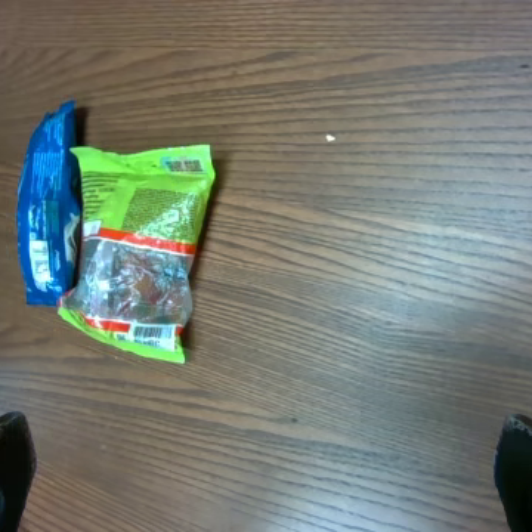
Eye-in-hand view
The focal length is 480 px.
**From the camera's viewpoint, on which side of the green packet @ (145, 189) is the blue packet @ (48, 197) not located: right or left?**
right

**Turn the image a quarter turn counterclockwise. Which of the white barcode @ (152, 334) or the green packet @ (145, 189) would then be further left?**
the green packet

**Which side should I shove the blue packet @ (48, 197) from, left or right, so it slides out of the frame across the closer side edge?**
right

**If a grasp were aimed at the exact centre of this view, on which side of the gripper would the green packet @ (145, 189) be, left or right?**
left

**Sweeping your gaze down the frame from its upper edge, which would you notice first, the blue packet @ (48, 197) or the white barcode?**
the blue packet

